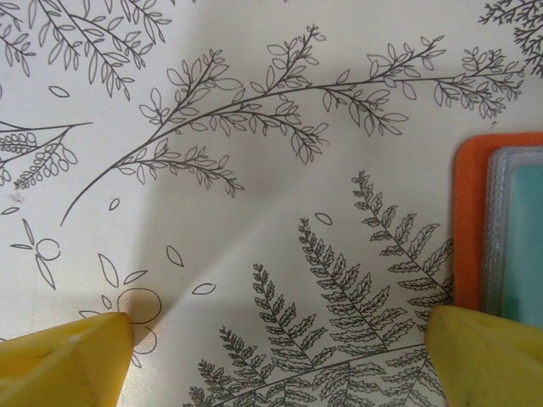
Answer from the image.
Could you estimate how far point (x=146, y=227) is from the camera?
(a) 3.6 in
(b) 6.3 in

(a)

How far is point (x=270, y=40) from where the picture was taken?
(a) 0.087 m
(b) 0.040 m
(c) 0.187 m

(a)

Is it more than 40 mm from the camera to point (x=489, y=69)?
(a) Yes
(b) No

(a)

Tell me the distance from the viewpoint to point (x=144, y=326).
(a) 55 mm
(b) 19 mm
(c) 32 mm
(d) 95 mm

(d)

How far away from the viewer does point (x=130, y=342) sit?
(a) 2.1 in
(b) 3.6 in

(b)

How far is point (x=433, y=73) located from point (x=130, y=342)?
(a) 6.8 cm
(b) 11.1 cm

(b)

